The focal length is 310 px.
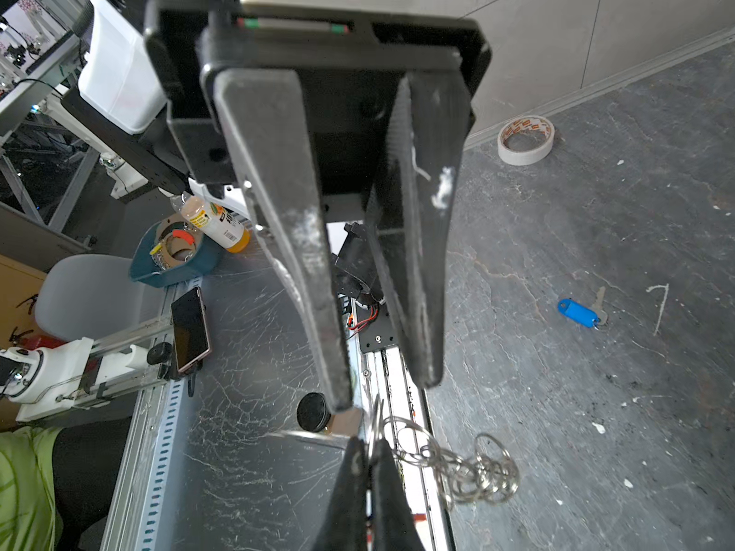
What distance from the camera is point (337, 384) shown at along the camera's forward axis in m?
0.076

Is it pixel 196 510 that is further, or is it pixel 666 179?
pixel 196 510

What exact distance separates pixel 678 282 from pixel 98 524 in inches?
46.10

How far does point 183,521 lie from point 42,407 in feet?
1.496

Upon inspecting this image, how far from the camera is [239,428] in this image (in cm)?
52.5

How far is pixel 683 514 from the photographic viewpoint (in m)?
0.304

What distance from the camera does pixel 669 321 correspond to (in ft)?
1.225

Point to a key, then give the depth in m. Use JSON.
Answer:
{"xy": [578, 312], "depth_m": 0.411}

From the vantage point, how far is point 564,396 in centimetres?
38.0

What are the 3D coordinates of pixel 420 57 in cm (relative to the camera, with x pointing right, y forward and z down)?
(1.5, 8.7, -5.8)

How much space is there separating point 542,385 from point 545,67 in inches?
21.94

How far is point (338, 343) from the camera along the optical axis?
76 millimetres

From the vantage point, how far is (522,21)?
526 mm

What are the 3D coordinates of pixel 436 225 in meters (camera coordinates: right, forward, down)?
(0.018, 0.083, -0.013)

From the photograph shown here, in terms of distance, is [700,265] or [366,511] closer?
[366,511]

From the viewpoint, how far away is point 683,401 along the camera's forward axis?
0.339 m

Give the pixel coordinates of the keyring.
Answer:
(469,470)

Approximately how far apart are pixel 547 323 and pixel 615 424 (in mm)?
128

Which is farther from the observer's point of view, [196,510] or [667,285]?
[196,510]

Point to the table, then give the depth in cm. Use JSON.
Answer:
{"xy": [664, 429], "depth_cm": 33.4}

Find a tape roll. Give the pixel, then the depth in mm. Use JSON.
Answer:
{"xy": [526, 141], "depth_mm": 560}
